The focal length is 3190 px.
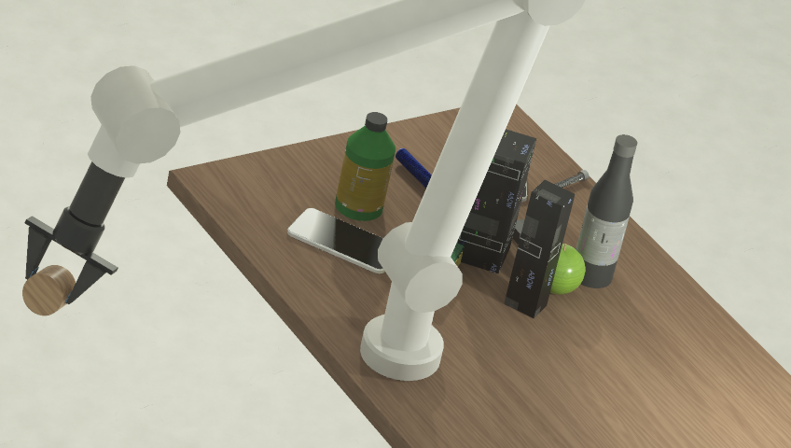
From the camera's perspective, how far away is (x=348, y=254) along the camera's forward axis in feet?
14.390

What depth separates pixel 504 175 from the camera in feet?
14.216

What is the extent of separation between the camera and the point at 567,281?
14.343 ft

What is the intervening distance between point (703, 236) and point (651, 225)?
10.3cm

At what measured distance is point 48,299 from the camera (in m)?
3.883

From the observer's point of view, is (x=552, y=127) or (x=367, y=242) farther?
(x=552, y=127)

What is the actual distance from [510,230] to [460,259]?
0.081m

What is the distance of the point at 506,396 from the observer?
13.802 ft

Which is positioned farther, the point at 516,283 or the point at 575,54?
the point at 575,54

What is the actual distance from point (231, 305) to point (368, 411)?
1582 mm

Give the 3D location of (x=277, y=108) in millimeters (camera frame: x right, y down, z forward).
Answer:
(-231, -226, 6246)

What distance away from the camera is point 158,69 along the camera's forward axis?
247.40 inches

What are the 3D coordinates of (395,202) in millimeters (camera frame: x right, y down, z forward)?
(-1, -31, 4520)

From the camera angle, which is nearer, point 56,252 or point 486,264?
point 486,264

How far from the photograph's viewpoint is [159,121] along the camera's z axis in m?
3.782

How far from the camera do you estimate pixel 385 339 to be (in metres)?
4.195

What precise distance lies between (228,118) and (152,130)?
2407mm
